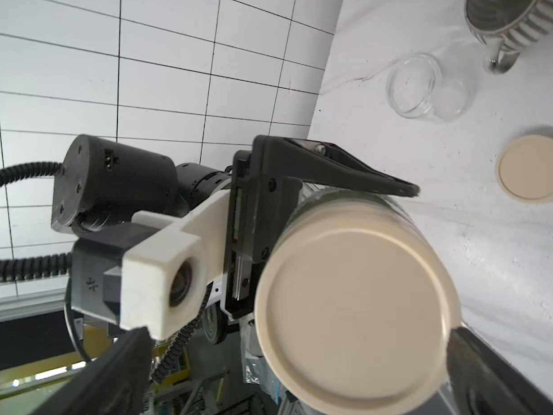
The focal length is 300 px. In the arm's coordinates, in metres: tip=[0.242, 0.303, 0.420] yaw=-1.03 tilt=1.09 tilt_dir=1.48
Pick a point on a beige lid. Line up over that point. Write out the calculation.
Beige lid: pixel (355, 320)
Going straight down, the gripper lands at: (379, 321)
Error right in the picture ~ -0.007 m
Error up in the picture ~ 0.000 m
Picture right, in the arm's axes = (cos(yaw), sin(yaw)) = (cos(-1.03), sin(-1.03)) = (0.515, -0.857)
Picture up, in the arm's axes = (-sin(yaw), cos(yaw)) = (0.857, 0.515)
Move = error right * picture right + error up * picture up = -0.007 * (0.515, -0.857) + 0.000 * (0.857, 0.515) = (-0.004, 0.006) m
Target = tip + move = (0.242, 0.303) + (-0.004, 0.006) = (0.238, 0.309) m
Length of the move = sqrt((-0.004)**2 + 0.006**2) = 0.007 m
Lined up to begin with (within 0.02 m)? 0.007 < 0.02, so yes
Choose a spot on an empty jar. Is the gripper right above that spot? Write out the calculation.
Empty jar: pixel (420, 91)
Going straight down, the gripper lands at: (379, 321)
Error right in the picture ~ -0.164 m (as if seen from straight overhead; perspective puts the point's pixel right of the landing spot)
Error up in the picture ~ 0.185 m
Picture right, in the arm's axes = (cos(yaw), sin(yaw)) = (cos(-1.03), sin(-1.03)) = (0.515, -0.857)
Picture up, in the arm's axes = (-sin(yaw), cos(yaw)) = (0.857, 0.515)
Move = error right * picture right + error up * picture up = -0.164 * (0.515, -0.857) + 0.185 * (0.857, 0.515) = (0.074, 0.236) m
Target = tip + move = (0.242, 0.303) + (0.074, 0.236) = (0.316, 0.539) m
Length of the move = sqrt(0.074**2 + 0.236**2) = 0.247 m
Lined up (within 0.02 m)? 0.247 >= 0.02, so no
